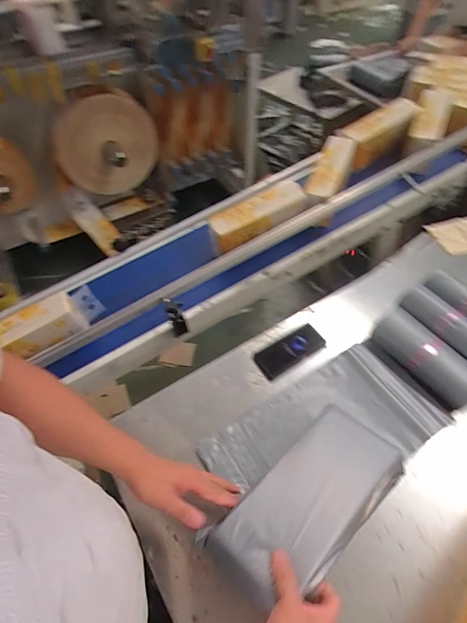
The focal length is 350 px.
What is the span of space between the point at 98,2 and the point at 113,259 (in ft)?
3.653

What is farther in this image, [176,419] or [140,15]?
[140,15]

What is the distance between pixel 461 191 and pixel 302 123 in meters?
1.533

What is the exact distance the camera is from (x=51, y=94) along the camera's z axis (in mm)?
1441

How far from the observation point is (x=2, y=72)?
1349 millimetres

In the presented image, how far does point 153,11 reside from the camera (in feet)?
5.119

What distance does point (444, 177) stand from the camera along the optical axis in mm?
1261

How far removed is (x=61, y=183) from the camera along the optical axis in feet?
6.116

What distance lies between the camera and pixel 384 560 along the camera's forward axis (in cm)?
57.6

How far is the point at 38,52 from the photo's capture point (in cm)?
139.7

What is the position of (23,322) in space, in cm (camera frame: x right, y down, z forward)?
(-57.1, 3.0, 96.5)

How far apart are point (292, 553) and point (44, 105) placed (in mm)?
1757

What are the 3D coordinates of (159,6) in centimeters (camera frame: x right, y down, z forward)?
(-31.8, -131.9, 153.3)

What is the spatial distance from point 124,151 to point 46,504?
169.7cm

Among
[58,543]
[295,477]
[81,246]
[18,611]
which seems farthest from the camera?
[81,246]

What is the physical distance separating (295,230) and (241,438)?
0.713 metres

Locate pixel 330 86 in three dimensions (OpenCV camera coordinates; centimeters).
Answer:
(52.9, -122.0, 192.5)

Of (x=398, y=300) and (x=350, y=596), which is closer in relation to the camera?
(x=350, y=596)

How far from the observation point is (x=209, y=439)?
0.690 metres

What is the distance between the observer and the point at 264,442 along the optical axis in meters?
0.682

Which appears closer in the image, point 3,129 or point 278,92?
point 3,129

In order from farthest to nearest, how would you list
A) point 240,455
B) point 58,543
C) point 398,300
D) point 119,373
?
point 119,373
point 398,300
point 240,455
point 58,543

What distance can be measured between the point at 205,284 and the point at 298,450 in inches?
24.54
